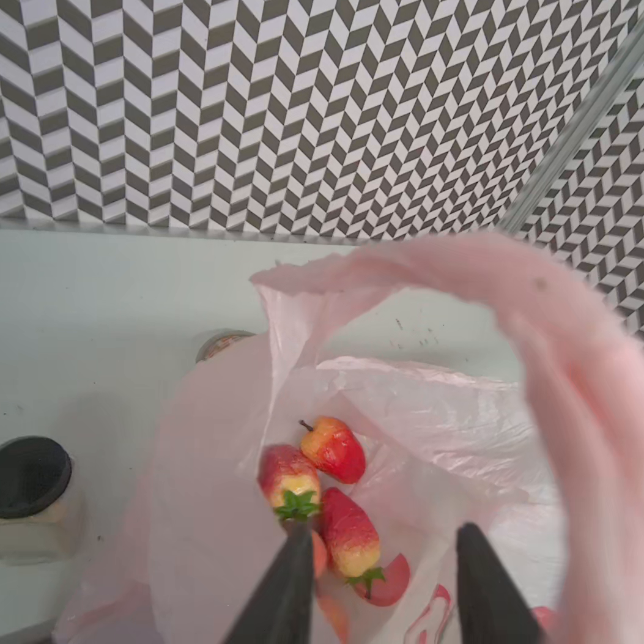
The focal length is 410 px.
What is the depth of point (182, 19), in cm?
39.9
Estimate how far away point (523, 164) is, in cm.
73.5
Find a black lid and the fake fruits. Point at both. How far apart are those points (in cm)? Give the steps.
Black lid: pixel (24, 476), depth ≈ 24.3 cm
Fake fruits: pixel (344, 520), depth ≈ 34.2 cm
Gap across the image ≈ 19.8 cm
Depth gap = 34.2 - 24.3 = 9.9 cm
Distance = √(gap across the image² + depth gap²) = √(19.8² + 9.9²) = 22.1 cm
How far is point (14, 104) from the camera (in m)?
0.395
